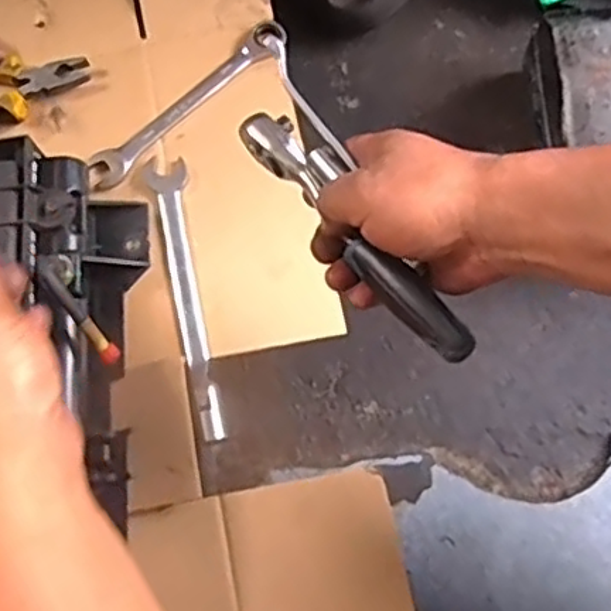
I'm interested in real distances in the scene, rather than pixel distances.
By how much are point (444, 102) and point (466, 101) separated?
0.020 m

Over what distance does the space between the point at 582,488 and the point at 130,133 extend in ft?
1.575

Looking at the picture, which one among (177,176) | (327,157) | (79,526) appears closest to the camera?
(79,526)

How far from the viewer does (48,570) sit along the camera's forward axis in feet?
1.028

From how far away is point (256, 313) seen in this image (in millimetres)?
634

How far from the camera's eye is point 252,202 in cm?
65.4

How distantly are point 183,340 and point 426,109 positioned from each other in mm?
337

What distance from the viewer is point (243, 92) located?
672mm

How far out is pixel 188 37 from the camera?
698 millimetres

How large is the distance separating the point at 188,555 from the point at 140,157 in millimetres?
321

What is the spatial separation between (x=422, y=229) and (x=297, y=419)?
338 millimetres

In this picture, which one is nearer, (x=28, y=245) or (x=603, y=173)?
(x=603, y=173)

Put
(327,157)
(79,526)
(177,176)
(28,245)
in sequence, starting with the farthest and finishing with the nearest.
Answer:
(177,176), (28,245), (327,157), (79,526)

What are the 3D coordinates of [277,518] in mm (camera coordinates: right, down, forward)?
(-21, 151, 578)

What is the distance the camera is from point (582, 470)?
2.200ft

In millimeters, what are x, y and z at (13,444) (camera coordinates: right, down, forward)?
(-122, 58, 327)

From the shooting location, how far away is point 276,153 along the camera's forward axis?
48.1 cm

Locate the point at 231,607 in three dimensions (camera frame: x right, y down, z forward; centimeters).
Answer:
(-5.3, 20.9, 56.3)

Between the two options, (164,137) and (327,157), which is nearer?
(327,157)

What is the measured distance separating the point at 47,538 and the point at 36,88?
471mm

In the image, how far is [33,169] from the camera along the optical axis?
0.604 m

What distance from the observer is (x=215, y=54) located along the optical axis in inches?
27.46
